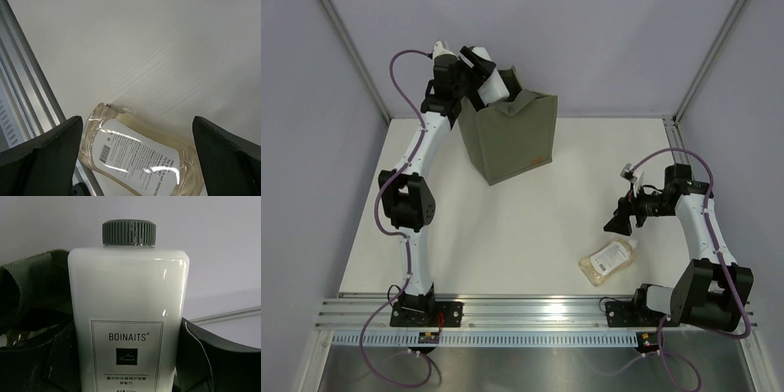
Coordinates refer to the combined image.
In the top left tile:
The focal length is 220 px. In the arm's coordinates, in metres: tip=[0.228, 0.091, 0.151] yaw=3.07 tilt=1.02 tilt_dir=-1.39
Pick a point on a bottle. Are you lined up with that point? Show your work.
Bottle: at (139, 164)
Where the gripper would land if lowered vertically: (179, 118)
Gap right in the picture ~ -0.038 m
Gap up in the picture ~ -0.052 m
Picture right, in the arm's axes = (cos(yaw), sin(yaw)) = (cos(3.07), sin(3.07)) = (-0.997, 0.072)
Picture up, in the arm's axes = (-sin(yaw), cos(yaw)) = (-0.072, -0.997)
Move = gap right * picture right + gap up * picture up = -0.038 * (-0.997, 0.072) + (-0.052) * (-0.072, -0.997) = (0.042, 0.049) m
Target = tip + move = (0.228, 0.091) + (0.042, 0.049) = (0.270, 0.140) m
Distance to move = sqrt(0.042**2 + 0.049**2) = 0.065 m
Lined up (within 0.02 m)? 0.065 >= 0.02, so no
